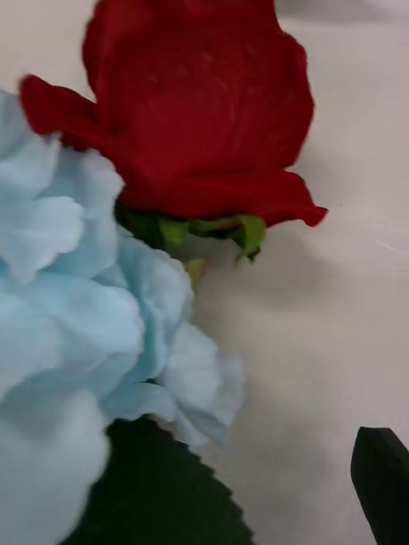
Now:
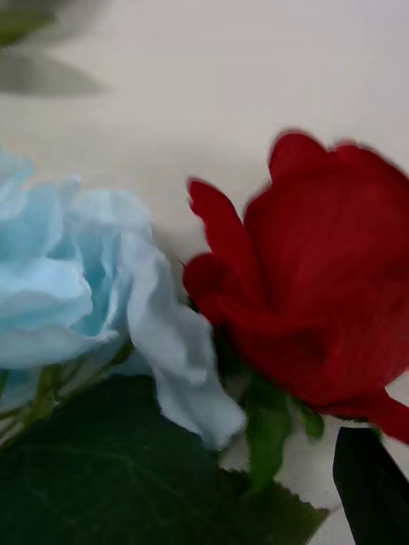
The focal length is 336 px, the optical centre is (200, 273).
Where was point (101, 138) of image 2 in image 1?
[396, 69]
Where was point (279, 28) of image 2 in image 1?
out of view
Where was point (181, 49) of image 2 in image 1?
out of view
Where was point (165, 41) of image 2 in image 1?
out of view
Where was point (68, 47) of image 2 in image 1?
out of view
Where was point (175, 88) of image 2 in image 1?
out of view
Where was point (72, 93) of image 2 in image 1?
[360, 18]
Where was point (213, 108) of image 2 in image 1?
out of view
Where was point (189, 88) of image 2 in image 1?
out of view
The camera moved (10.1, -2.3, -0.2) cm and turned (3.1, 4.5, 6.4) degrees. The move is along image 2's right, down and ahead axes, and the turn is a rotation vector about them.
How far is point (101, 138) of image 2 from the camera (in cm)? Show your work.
Same point in image 1: (396, 69)
Lens distortion: small
Corrected for the turn = (396, 69) rotated by (-3.1, -4.5, -6.4) degrees = (336, 83)
Shift in x = 336 - 101 = 235 px
Pixels from centre = 336 - 200 = 136 px
Depth = (focal length * move right - pixels from centre * move ahead) / shift = (336 * 10.1 - 136 * (-0.2)) / 235 = (3393.6 - (-27.2)) / 235 = 3420.8 / 235 = 14.6 cm
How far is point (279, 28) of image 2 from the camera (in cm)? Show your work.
Same point in image 1: out of view, so can't triangulate
Estimated depth: about 14.9 cm
